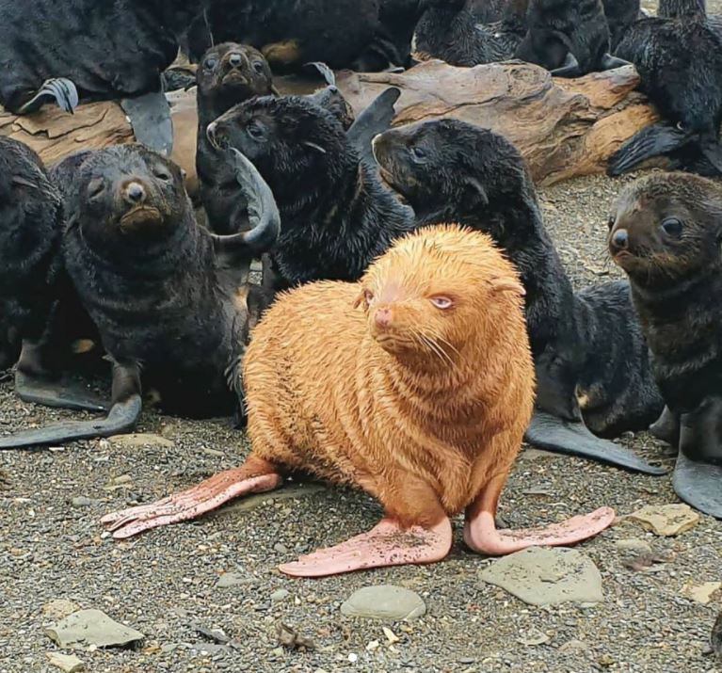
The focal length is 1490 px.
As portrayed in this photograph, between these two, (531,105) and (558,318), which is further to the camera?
(531,105)

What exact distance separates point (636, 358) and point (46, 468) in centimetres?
267

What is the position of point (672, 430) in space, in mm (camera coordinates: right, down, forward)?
(1239, 374, 5945)

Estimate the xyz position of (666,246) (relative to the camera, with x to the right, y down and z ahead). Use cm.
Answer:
(109, -32, 530)

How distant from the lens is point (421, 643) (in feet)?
12.7

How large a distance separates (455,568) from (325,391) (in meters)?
0.72

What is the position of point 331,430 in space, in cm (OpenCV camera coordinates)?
(-9, 29, 464)

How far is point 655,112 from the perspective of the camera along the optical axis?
10.1 m

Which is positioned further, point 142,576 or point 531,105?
point 531,105

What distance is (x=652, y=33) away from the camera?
33.6 feet

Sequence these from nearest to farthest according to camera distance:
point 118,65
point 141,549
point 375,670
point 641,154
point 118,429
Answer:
point 375,670, point 141,549, point 118,429, point 118,65, point 641,154

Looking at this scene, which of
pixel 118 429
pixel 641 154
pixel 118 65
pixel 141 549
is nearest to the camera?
pixel 141 549

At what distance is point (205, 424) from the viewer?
6.12 metres

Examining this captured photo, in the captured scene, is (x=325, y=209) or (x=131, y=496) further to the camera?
(x=325, y=209)

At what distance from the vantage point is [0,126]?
26.7 feet

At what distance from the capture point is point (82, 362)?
6.46 meters

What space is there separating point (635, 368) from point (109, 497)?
2.59 metres

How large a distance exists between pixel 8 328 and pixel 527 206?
89.8 inches

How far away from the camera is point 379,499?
4477mm

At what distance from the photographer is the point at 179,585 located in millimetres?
4250

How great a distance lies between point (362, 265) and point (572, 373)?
1042 millimetres

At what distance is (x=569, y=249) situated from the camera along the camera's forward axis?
8383mm

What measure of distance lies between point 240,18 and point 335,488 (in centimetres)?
444
